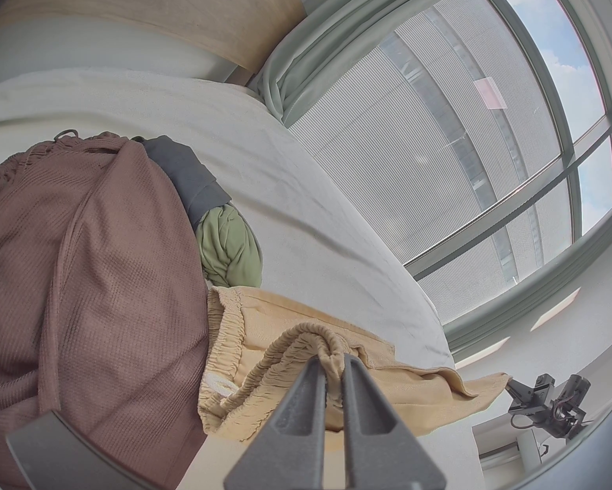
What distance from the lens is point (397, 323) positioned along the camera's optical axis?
60.8 centimetres

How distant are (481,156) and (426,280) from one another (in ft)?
3.166

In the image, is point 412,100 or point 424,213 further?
point 424,213

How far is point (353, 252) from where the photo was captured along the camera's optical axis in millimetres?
639

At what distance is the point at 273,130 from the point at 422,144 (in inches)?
33.97

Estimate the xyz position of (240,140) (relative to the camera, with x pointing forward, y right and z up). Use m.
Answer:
(0.511, -0.181, 0.282)

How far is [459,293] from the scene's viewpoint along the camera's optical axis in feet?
4.492

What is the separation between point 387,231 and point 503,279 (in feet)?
3.809

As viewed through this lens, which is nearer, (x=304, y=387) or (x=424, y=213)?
(x=304, y=387)

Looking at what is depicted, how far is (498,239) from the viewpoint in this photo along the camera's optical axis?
109.6cm

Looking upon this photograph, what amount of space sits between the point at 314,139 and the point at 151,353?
1.214 meters

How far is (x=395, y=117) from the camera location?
973 mm

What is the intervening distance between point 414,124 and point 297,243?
42.32 inches

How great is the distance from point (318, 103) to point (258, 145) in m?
0.680

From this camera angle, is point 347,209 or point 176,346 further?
point 347,209

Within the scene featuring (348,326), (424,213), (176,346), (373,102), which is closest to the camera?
(176,346)

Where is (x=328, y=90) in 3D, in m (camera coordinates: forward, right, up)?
(0.896, 0.096, 0.791)

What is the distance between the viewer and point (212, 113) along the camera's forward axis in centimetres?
47.3

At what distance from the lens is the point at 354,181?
3.951ft

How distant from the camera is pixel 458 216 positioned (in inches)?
46.79

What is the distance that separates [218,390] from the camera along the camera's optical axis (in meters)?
0.139

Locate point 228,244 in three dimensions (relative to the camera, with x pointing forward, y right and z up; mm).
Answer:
(251, -98, 2)

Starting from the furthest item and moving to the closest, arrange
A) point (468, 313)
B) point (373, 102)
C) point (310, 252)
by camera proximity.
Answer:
point (468, 313) → point (373, 102) → point (310, 252)
